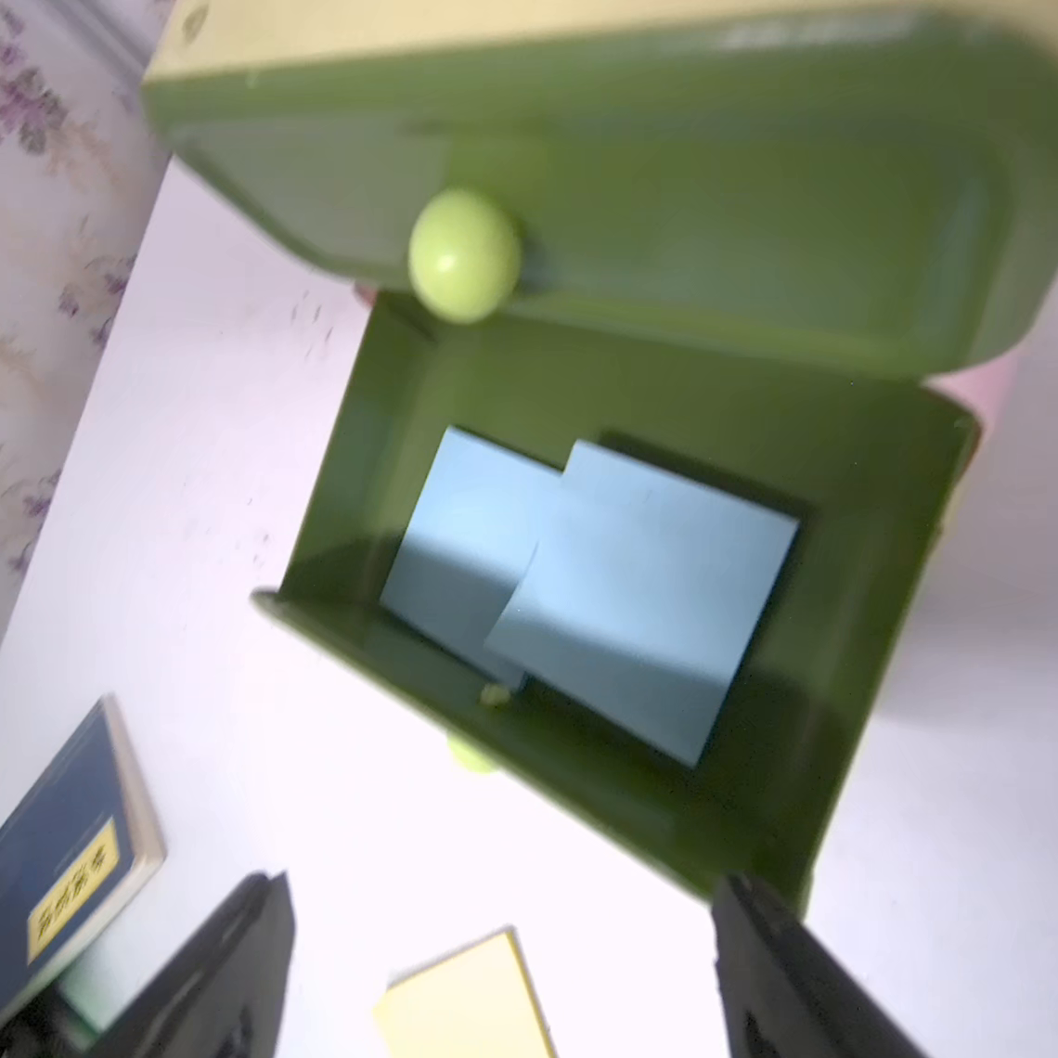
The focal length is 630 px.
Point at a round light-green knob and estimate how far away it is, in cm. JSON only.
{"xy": [467, 238], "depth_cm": 12.6}
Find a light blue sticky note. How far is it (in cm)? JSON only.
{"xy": [640, 597], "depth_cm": 20.5}
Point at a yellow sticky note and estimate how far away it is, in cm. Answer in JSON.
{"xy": [460, 1023], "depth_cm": 28.2}
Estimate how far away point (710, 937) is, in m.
0.246
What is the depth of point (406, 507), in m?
0.268
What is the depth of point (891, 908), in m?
0.222
